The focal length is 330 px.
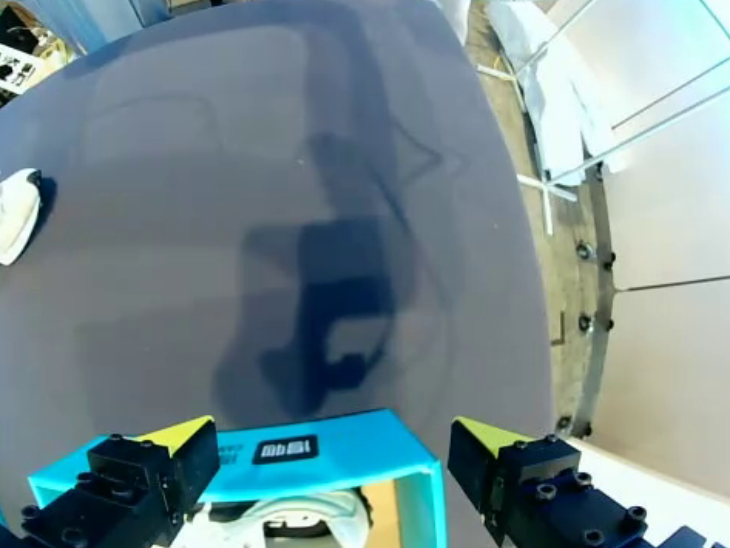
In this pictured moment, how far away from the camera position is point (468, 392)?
352 mm

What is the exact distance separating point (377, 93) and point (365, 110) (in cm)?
3.7

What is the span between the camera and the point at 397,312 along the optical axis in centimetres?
35.0

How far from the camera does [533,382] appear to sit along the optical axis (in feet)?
1.212

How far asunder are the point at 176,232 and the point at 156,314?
0.095 meters

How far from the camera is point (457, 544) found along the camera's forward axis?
32.1 centimetres

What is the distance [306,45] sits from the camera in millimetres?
384

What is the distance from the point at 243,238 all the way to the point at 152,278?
116mm

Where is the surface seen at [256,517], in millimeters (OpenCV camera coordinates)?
(-87, 204, 206)

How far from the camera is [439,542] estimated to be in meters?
0.187

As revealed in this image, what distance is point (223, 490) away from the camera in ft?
0.571

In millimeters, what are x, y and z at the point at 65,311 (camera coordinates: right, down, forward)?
(-373, 38, 279)

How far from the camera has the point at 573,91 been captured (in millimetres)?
1168

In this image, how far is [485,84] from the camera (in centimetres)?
138.2

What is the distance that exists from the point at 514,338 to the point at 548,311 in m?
1.096

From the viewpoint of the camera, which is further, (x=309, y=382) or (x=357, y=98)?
(x=357, y=98)

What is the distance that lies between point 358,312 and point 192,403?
0.210 meters

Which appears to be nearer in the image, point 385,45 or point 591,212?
point 385,45

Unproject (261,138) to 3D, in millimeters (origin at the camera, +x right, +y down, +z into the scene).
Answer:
(-119, -164, 352)

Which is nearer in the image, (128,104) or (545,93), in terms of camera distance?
(128,104)

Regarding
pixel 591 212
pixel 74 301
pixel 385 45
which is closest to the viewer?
pixel 74 301

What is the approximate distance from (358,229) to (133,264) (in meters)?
0.263

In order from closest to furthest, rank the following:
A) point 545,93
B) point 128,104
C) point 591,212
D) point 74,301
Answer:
point 74,301 → point 128,104 → point 545,93 → point 591,212
